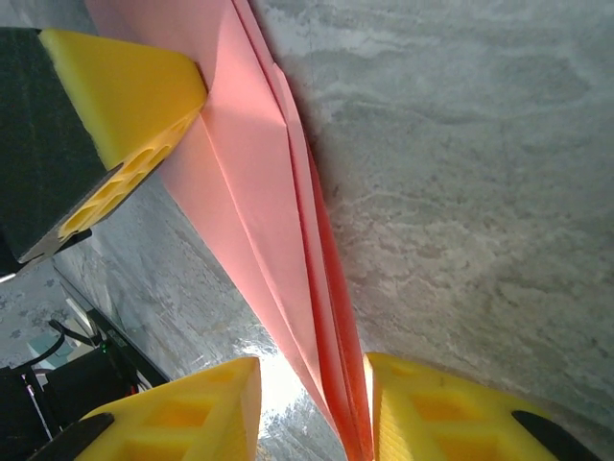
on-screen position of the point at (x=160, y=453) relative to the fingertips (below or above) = Below
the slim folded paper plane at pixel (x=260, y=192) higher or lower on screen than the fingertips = Higher
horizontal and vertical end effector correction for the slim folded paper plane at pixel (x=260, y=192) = Left 15 mm; up 35 mm
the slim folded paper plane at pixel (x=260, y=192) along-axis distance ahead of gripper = 35 mm
